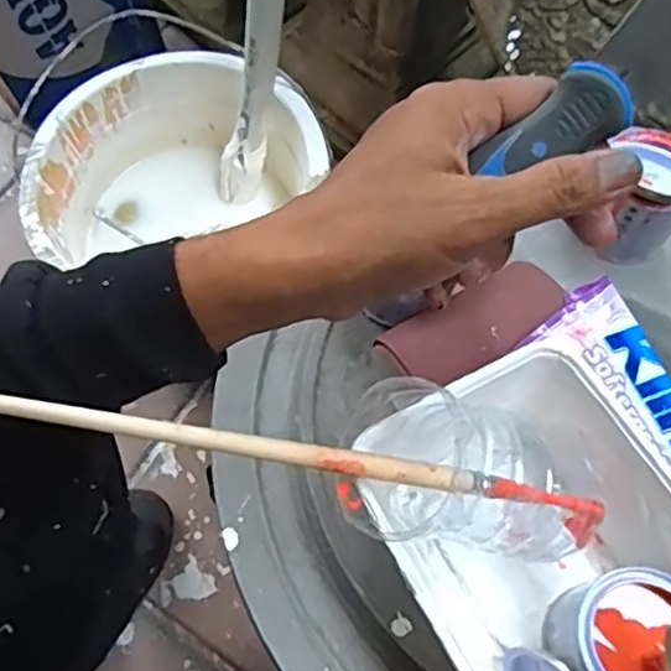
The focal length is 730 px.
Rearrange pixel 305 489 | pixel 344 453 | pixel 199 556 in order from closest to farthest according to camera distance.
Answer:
pixel 344 453 < pixel 305 489 < pixel 199 556

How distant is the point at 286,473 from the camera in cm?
41.5

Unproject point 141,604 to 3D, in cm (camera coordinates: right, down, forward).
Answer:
(-20.0, 27.5, 75.4)

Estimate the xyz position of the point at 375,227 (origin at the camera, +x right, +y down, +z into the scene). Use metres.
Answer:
(0.014, -0.040, 0.265)

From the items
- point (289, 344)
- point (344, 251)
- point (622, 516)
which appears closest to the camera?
point (344, 251)

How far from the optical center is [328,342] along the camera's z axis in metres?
0.437

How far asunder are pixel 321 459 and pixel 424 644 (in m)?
0.129

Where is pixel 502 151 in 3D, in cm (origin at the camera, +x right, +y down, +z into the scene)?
(6.4, -7.2, 28.7)

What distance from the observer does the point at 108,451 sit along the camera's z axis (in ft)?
1.266

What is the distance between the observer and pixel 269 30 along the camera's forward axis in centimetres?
62.7

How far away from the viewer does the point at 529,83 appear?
11.47 inches

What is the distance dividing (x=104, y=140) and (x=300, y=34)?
0.340m

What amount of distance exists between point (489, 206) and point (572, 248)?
22.5 centimetres

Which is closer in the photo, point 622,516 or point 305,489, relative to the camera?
point 622,516

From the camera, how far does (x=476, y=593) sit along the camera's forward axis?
377mm

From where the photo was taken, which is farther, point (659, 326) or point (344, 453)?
point (659, 326)

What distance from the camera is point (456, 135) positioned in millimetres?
278

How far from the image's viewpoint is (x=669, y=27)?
26.9 centimetres

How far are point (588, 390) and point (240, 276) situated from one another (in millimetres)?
175

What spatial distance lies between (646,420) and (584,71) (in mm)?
187

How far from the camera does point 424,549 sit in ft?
1.245

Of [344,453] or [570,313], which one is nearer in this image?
[344,453]

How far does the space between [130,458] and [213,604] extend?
18.0 centimetres
